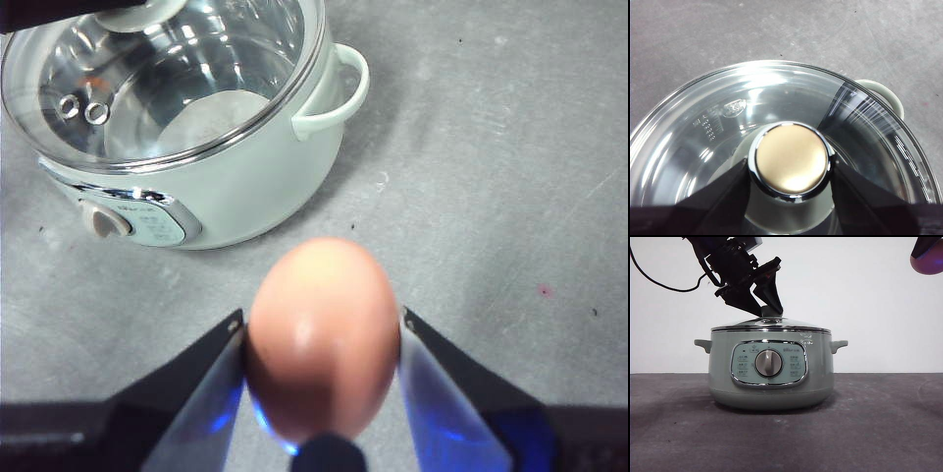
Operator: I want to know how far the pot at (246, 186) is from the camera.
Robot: About 309 mm.
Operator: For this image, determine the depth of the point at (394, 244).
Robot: About 375 mm.
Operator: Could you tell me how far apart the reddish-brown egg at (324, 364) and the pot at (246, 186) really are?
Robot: About 222 mm.
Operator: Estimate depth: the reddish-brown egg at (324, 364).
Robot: About 102 mm.
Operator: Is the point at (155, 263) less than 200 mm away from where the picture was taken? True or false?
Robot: False.
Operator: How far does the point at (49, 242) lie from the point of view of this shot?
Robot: About 420 mm.
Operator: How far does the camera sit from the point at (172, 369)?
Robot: About 92 mm.
